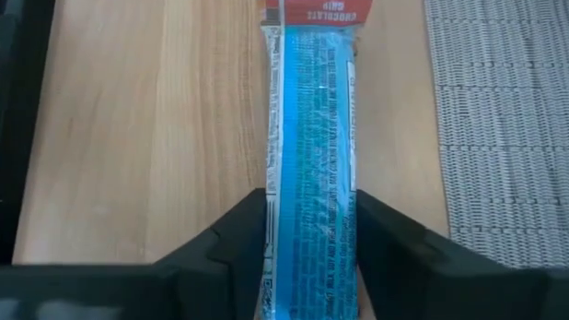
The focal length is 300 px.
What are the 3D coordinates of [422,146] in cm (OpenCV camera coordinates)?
(5.0, -0.5, 10.9)

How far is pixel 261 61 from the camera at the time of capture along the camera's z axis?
4.52 inches

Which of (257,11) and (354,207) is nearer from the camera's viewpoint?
(354,207)

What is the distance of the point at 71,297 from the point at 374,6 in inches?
5.08

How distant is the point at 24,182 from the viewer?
0.353 feet

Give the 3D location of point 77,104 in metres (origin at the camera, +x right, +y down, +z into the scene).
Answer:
(-0.079, -0.021, 0.113)

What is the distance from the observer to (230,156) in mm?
109

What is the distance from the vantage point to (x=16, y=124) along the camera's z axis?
0.355 feet

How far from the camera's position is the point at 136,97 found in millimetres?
113

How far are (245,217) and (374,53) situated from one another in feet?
0.263

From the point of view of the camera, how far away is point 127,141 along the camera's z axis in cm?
11.0

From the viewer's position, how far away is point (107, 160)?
10.9cm

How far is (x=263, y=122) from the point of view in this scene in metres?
0.111

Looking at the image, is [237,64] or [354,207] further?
[237,64]

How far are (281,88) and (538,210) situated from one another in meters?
0.100

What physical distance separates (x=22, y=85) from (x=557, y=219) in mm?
200

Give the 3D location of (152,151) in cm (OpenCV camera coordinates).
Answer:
(-4.9, -0.3, 10.9)

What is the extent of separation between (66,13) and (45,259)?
0.315ft

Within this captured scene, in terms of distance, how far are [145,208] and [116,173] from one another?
1.7cm

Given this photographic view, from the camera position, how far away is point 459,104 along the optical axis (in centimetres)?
11.1
